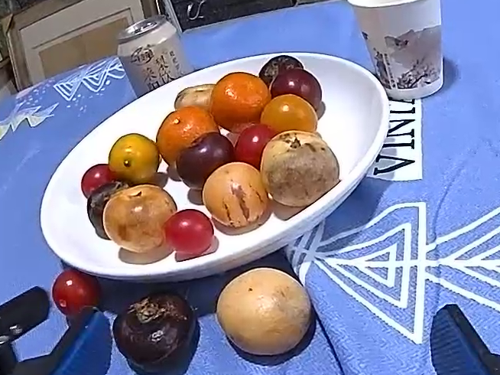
Suppose the paper cup and the dark brown fruit at column 157, row 325 switched positions. On which side of the dark brown fruit at column 157, row 325 would the paper cup then be, left or right?
left
If a robot told to pick up whichever of the dark brown fruit at column 157, row 325 or the paper cup is on the right grabbed the wrong one, which did it grab?
the dark brown fruit
If a wiper moved leftward across the whole photo, which would it pass later, the bright orange at column 183, row 125 or the pale yellow round fruit at column 263, row 311?
the bright orange
With scissors working up from the picture's bottom, which of the paper cup or the dark brown fruit at column 157, row 325 do they reach first?
the dark brown fruit
To help someone find the pale yellow round fruit at column 263, row 311, should I tell them to look left of the bright orange at column 183, row 125 in the image?
no
